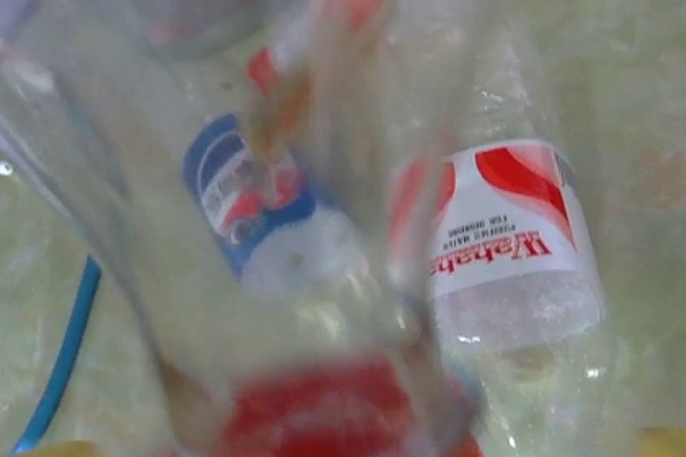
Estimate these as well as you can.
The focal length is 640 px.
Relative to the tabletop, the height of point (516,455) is 43 millimetres.
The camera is 232 millimetres above the tabletop.
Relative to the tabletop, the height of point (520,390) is 46 millimetres.
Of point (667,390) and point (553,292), point (667,390) is lower.
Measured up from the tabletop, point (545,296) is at 56 millimetres.
